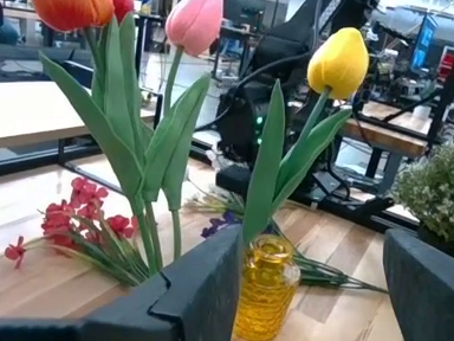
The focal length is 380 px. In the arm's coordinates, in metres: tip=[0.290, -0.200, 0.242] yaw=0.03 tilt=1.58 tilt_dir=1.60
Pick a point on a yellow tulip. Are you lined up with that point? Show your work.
Yellow tulip: at (337, 66)
Where the gripper would land, going straight down: below the picture
Offset right in the picture ~ 0.008 m
Offset up in the picture ~ 0.131 m
Picture right, in the arm's axes = (cos(yaw), sin(yaw)) = (cos(0.03), sin(0.03)) = (1.000, 0.030)
Picture up, in the arm's axes = (-sin(yaw), cos(yaw)) = (-0.030, 1.000)
Move = offset right * picture right + offset up * picture up = 0.008 * (1.000, 0.030) + 0.131 * (-0.030, 1.000) = (0.004, 0.131) m
Target = tip + move = (0.290, -0.200) + (0.004, 0.131) = (0.294, -0.069) m
Distance to move = sqrt(0.004**2 + 0.131**2) = 0.131 m
Lined up (within 0.02 m)? 0.131 >= 0.02, so no
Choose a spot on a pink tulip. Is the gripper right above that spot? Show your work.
Pink tulip: at (193, 23)
Where the gripper would land, going straight down: below the picture
Offset right in the picture ~ -0.083 m
Offset up in the picture ~ 0.163 m
Picture right, in the arm's axes = (cos(yaw), sin(yaw)) = (cos(0.03), sin(0.03)) = (1.000, 0.030)
Picture up, in the arm's axes = (-sin(yaw), cos(yaw)) = (-0.030, 1.000)
Move = offset right * picture right + offset up * picture up = -0.083 * (1.000, 0.030) + 0.163 * (-0.030, 1.000) = (-0.088, 0.161) m
Target = tip + move = (0.290, -0.200) + (-0.088, 0.161) = (0.202, -0.039) m
Distance to move = sqrt((-0.088)**2 + 0.161**2) = 0.183 m
Lined up (within 0.02 m)? 0.183 >= 0.02, so no
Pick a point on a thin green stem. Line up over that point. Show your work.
Thin green stem: at (180, 49)
Where the gripper would land, going straight down: below the picture
Offset right in the picture ~ -0.089 m
Offset up in the picture ~ 0.165 m
Picture right, in the arm's axes = (cos(yaw), sin(yaw)) = (cos(0.03), sin(0.03)) = (1.000, 0.030)
Picture up, in the arm's axes = (-sin(yaw), cos(yaw)) = (-0.030, 1.000)
Move = offset right * picture right + offset up * picture up = -0.089 * (1.000, 0.030) + 0.165 * (-0.030, 1.000) = (-0.094, 0.162) m
Target = tip + move = (0.290, -0.200) + (-0.094, 0.162) = (0.196, -0.038) m
Distance to move = sqrt((-0.094)**2 + 0.162**2) = 0.187 m
Lined up to begin with (within 0.02 m)? 0.187 >= 0.02, so no
